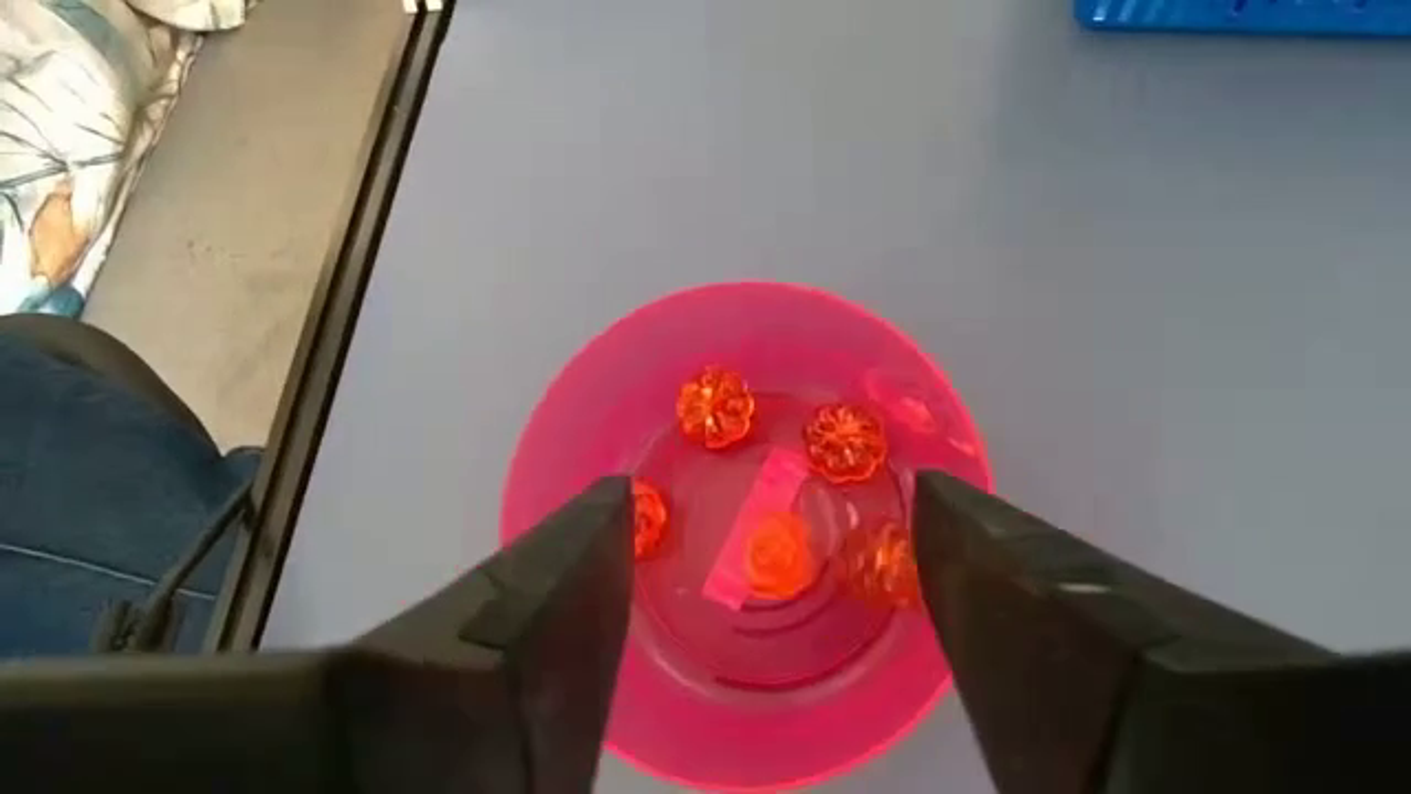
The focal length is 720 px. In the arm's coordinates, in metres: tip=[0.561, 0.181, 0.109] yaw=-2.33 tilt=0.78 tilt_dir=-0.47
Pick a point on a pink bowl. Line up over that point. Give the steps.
Pink bowl: pixel (717, 731)
Where the gripper would land: (840, 591)
Gap right in the image ≈ -0.031 m
Gap up in the image ≈ -0.035 m
Image right, in the arm's axes = (cos(yaw), sin(yaw)) = (cos(-2.33), sin(-2.33)) = (-0.688, -0.725)
Image up, in the arm's axes = (-sin(yaw), cos(yaw)) = (0.725, -0.688)
Move = gap right · image right + gap up · image up = -0.031 · (-0.688, -0.725) + (-0.035) · (0.725, -0.688) = (-0.004, 0.047) m
New position = tip + move = (0.561, 0.181) + (-0.004, 0.047) = (0.557, 0.228) m
Length of the move = √((-0.004)² + 0.047²) = 0.047 m
Lined up to begin with (within 0.02 m)? 0.047 ≥ 0.02, so no
